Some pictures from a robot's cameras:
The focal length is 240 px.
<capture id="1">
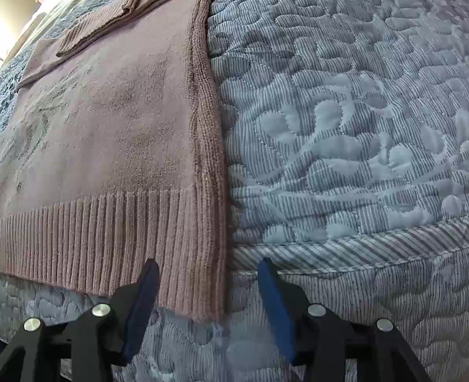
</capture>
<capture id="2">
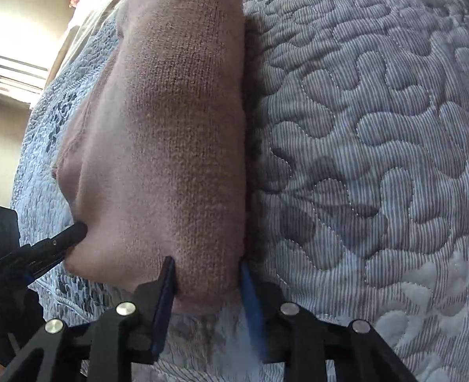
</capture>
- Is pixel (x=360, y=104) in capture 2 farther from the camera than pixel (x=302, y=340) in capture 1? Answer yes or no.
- yes
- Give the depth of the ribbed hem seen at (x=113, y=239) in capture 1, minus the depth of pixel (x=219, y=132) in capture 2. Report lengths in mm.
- 42 mm
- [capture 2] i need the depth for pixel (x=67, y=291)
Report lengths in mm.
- 291 mm
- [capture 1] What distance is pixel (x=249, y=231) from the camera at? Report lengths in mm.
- 131 mm
